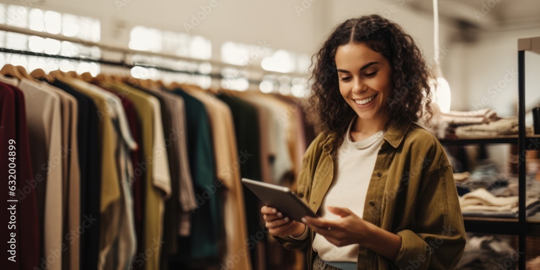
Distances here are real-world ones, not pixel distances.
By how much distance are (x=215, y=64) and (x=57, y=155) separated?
1201mm

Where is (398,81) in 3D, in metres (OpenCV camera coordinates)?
(0.33, -0.14, 1.17)

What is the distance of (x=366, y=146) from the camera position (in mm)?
1210

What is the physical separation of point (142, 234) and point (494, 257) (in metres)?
1.58

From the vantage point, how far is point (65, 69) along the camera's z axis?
2527 mm

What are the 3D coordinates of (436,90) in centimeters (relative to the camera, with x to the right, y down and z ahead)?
(48, -13, 130)

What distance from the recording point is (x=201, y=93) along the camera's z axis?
251 cm

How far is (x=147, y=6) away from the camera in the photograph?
291 centimetres

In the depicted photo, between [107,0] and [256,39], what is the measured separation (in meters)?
1.25

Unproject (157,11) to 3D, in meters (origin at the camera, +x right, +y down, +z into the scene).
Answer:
(-0.74, -0.81, 2.96)

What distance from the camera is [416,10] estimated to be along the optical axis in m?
3.67

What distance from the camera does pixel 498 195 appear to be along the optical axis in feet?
6.66

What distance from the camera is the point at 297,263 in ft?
9.07

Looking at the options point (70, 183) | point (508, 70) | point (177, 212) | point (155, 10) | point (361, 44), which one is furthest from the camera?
point (508, 70)

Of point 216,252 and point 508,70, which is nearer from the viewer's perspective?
point 216,252

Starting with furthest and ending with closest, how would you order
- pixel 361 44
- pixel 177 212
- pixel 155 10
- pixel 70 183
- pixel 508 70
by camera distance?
pixel 508 70, pixel 155 10, pixel 177 212, pixel 70 183, pixel 361 44

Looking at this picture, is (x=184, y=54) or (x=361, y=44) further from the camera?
(x=184, y=54)

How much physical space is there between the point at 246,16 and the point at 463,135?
2.09 meters

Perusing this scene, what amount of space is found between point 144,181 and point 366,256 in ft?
4.19

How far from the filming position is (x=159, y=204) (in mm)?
2092

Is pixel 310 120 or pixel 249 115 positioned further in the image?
pixel 249 115

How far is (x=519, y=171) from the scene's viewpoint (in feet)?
5.53

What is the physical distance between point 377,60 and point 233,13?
2468mm
